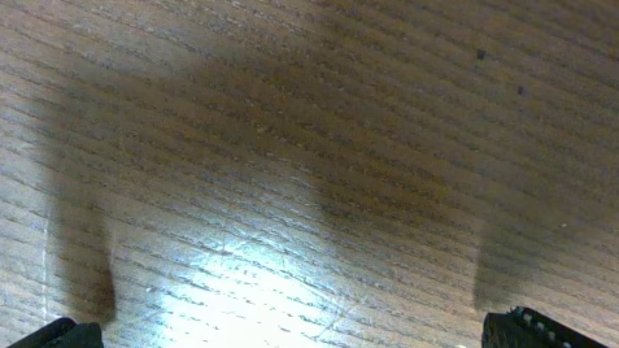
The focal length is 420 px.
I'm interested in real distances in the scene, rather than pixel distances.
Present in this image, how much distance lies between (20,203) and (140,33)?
1.82 inches

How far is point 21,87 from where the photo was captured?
8.3cm

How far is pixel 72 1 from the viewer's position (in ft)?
0.263

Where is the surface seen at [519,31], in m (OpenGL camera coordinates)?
(0.044, 0.029, -0.090)

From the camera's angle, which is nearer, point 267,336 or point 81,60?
point 81,60

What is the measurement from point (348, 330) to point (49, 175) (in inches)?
3.08

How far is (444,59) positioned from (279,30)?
0.114ft

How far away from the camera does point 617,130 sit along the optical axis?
0.320 feet

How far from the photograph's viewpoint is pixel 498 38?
90mm

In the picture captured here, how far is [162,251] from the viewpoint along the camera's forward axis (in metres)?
0.095

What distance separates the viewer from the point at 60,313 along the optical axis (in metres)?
0.097

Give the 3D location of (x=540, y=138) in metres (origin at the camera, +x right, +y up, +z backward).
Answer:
(0.052, 0.008, -0.096)

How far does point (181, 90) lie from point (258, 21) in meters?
0.021

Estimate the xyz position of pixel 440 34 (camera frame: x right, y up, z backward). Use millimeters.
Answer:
(27, 29, -88)

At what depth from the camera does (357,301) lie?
0.103 metres

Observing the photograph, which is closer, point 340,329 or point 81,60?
point 81,60

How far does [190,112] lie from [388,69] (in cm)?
4.2

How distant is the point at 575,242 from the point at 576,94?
0.118 feet

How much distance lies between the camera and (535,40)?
0.297 ft

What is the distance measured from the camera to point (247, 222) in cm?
9.5
